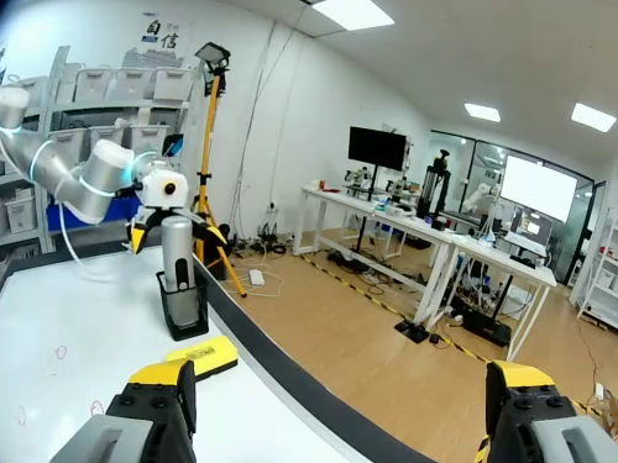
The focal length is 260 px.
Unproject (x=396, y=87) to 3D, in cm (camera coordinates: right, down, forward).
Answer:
(146.0, -262.8, 396.3)

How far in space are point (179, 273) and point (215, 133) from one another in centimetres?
241.8

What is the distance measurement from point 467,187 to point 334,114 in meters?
3.489

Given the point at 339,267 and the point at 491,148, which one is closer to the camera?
the point at 339,267

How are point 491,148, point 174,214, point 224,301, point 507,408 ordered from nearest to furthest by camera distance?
point 507,408 < point 174,214 < point 224,301 < point 491,148

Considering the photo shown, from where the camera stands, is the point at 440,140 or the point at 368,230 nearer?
the point at 368,230

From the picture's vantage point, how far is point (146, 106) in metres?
1.375

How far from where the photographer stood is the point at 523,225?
1.520 m

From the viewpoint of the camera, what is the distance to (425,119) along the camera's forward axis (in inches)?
196.89

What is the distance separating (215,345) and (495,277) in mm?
3286

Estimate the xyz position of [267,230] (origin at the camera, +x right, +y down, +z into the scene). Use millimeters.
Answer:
(-506, -19, 3157)

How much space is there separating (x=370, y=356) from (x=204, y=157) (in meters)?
1.782

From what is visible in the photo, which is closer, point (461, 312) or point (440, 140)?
point (461, 312)

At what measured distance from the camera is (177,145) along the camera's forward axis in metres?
1.748

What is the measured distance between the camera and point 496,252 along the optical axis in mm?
1484

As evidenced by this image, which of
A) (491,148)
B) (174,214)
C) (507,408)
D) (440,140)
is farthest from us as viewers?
(440,140)

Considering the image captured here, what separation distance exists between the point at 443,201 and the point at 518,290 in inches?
83.18

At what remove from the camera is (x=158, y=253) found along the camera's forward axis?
66.5cm

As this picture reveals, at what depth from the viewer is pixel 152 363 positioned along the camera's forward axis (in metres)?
0.312

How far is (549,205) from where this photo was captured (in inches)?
50.70

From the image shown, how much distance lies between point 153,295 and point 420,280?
2.682m

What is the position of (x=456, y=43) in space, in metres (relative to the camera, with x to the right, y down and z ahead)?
(1.541, -2.181, 2.007)

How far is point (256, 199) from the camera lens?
2.966m
